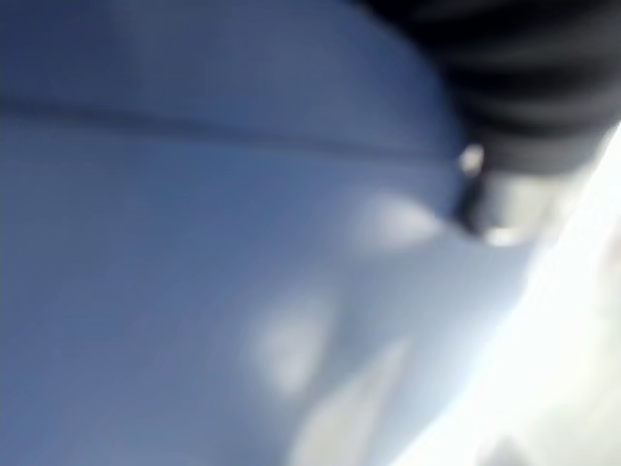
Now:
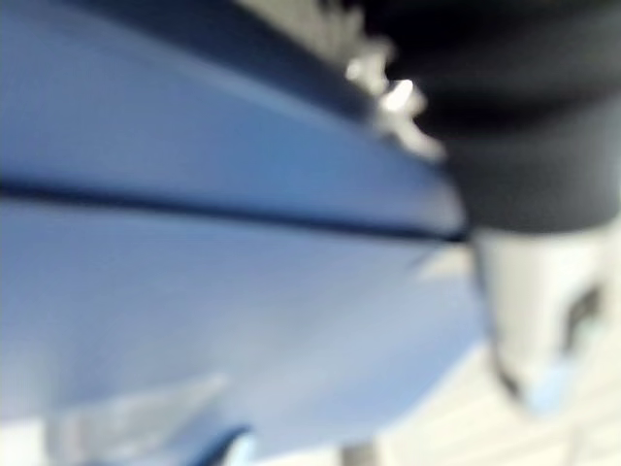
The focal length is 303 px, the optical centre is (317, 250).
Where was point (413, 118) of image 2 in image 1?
moved
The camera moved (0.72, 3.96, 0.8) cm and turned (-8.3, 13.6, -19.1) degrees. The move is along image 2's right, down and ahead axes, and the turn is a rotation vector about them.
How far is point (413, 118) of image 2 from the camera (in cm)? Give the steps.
Same point in image 1: it moved, so can't triangulate
Depth ~ 11.1 cm
